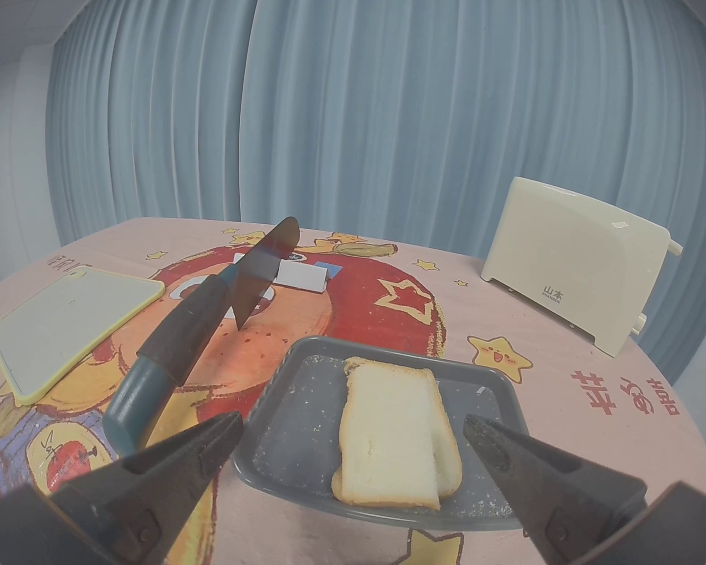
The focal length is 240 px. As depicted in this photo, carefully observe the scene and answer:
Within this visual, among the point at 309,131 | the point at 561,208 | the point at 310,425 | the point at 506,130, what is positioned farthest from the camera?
the point at 309,131

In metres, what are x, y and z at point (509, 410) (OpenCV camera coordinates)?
(0.100, 0.080, 0.120)

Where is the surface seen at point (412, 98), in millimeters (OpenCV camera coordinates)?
(205, -650, 705)

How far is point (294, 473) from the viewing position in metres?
0.09

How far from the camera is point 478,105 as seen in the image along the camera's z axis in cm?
66.7

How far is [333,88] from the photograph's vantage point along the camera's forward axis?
29.77 inches

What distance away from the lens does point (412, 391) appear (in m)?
0.12

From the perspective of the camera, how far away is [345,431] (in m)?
0.10

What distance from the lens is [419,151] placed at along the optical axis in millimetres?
781

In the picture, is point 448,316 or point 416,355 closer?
point 416,355

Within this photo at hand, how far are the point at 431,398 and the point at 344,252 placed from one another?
280mm

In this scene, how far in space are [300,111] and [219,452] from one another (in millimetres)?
1046

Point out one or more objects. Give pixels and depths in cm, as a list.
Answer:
- grey tray [300,426]: 11.2 cm

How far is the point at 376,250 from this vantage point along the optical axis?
0.39 metres

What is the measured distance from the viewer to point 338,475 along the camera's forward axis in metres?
0.08

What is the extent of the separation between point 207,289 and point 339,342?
0.09 metres

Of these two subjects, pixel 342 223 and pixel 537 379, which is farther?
pixel 342 223

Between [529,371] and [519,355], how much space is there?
0.77 inches
